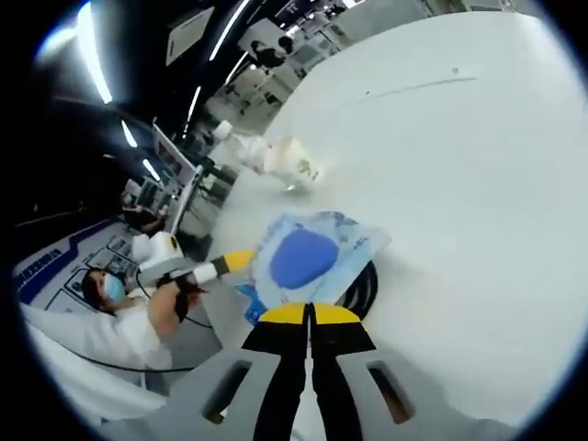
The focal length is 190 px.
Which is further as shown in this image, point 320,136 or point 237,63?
point 237,63

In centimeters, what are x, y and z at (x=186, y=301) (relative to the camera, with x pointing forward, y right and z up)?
(24.3, -18.7, -13.8)

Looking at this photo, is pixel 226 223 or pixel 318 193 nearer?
pixel 318 193

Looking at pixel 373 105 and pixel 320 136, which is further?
pixel 320 136

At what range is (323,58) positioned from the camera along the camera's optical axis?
6.814 ft

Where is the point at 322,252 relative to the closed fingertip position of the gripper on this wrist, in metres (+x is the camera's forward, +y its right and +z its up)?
(0.060, 0.006, 0.018)

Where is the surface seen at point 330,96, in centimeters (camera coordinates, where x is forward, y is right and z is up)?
(47.4, 7.1, 33.5)

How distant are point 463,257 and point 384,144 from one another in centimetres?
18.9

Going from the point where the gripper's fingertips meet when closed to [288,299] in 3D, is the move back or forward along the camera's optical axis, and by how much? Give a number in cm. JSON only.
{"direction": "forward", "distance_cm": 4.7}

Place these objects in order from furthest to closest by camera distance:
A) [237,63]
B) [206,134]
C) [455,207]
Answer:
[206,134] → [237,63] → [455,207]

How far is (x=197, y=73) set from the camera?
331.3 cm

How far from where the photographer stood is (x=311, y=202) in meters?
0.307

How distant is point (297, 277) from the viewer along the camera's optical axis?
189 millimetres

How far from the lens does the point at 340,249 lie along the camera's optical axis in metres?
0.173

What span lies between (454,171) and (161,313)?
42.0 centimetres

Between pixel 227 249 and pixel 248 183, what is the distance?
221 mm

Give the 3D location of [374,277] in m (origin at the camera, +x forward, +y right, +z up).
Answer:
(0.173, 0.067, -0.062)

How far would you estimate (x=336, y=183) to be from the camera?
0.943ft

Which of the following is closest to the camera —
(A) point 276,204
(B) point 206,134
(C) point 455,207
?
(C) point 455,207

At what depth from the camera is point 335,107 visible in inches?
16.39

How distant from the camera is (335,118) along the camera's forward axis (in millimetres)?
387

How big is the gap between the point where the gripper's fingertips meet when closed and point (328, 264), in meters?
0.046

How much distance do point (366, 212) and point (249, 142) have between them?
0.211 m

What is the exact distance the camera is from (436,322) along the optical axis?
115mm

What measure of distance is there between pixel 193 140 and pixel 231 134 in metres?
5.273

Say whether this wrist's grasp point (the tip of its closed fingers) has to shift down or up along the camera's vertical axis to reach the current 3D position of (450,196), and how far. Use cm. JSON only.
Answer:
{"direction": "up", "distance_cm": 7.4}

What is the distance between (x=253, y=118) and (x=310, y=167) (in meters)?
5.005
